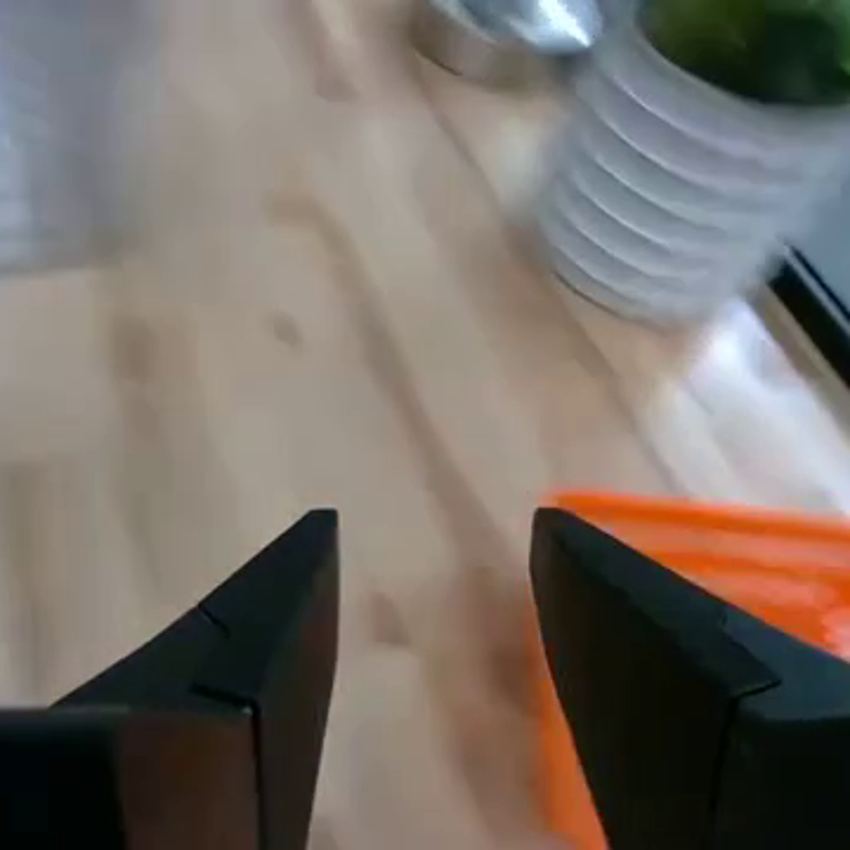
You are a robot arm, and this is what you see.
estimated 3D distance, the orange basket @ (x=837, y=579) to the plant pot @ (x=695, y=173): 17.2cm
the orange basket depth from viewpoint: 28.3cm
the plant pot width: 11.7cm
